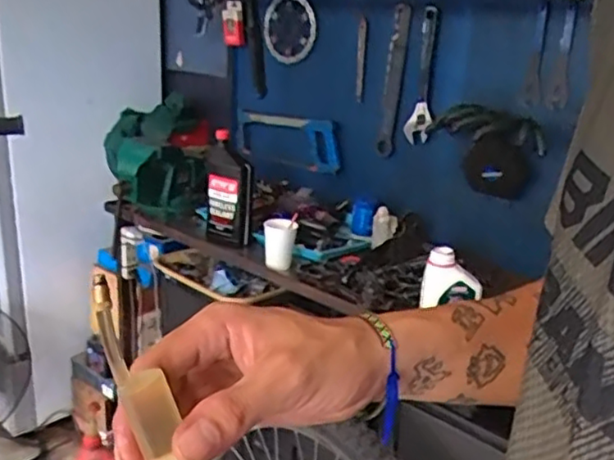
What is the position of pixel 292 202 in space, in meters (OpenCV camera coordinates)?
(-0.040, -0.075, 1.748)

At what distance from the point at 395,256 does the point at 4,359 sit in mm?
1376

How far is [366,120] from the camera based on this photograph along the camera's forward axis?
1603 millimetres

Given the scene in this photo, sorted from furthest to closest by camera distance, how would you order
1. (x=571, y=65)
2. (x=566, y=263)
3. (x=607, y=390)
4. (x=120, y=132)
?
(x=120, y=132) → (x=571, y=65) → (x=566, y=263) → (x=607, y=390)

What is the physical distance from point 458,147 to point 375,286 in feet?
1.486

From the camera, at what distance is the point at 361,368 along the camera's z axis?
0.333 m

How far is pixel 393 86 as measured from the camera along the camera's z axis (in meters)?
1.532

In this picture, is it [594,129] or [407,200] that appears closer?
[594,129]

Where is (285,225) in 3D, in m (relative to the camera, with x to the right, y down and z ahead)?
(-0.045, -0.010, 1.359)

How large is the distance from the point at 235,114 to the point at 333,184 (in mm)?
494

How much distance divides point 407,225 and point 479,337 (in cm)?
102.8

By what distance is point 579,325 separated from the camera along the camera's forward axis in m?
0.268

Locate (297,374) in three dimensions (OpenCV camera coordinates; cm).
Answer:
(-0.5, 6.9, 30.6)

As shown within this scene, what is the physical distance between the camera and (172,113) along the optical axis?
6.739ft

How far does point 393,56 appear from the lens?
1.512 meters

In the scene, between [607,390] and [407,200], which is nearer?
[607,390]

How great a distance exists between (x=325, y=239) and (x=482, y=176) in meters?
0.379

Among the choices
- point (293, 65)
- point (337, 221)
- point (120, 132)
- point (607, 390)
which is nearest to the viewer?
point (607, 390)

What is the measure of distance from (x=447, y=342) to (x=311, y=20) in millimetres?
1495

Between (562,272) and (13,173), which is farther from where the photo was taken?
(13,173)

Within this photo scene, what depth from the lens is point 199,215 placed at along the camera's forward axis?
5.685 ft

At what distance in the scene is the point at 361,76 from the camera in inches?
63.25

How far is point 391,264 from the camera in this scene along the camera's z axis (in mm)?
1366
